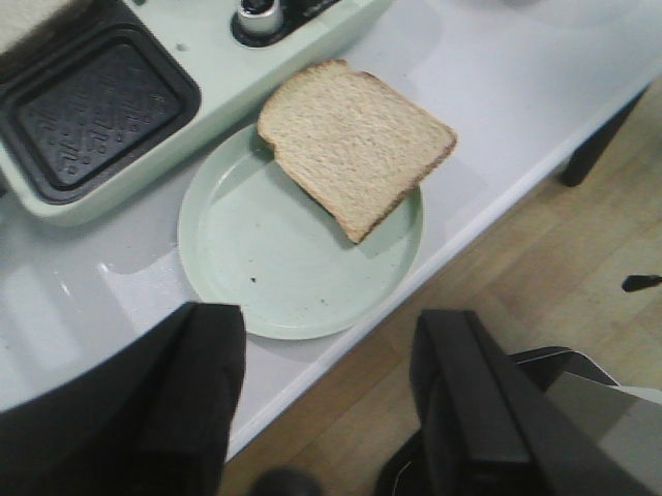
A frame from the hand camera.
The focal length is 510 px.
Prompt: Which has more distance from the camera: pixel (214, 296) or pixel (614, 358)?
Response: pixel (614, 358)

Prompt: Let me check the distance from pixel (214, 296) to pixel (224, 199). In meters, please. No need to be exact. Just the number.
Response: 0.08

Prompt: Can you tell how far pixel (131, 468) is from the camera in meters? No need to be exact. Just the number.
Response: 0.08

